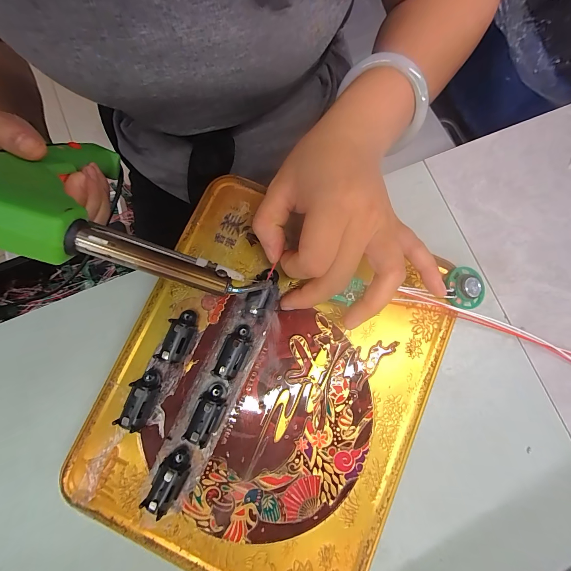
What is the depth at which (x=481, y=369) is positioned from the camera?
0.640ft

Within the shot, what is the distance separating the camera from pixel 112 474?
179mm

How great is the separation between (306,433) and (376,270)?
10.8 cm

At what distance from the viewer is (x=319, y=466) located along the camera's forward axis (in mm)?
175

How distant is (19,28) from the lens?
176 millimetres

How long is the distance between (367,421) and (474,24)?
0.992 feet

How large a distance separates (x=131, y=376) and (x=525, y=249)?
0.29m

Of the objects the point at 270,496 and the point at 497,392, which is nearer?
the point at 270,496

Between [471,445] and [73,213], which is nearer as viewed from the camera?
[73,213]

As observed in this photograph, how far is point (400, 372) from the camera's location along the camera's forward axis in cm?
18.4

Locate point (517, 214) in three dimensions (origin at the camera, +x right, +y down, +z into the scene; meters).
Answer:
(0.173, -0.053, 0.213)

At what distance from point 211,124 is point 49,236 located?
20.8 cm

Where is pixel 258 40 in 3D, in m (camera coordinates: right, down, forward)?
(-0.017, -0.157, 0.184)

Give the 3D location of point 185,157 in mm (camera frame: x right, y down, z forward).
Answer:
(-114, -146, 327)

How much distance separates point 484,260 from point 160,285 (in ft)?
0.76

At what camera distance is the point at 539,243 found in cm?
20.9

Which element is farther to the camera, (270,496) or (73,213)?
(270,496)

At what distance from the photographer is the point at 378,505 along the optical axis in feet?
0.56

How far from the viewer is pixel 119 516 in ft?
0.57

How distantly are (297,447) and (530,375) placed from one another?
0.16 m

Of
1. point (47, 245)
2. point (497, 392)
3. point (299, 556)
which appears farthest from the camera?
point (497, 392)

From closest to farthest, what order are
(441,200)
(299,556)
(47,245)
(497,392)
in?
(47,245) < (299,556) < (497,392) < (441,200)

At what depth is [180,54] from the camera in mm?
188
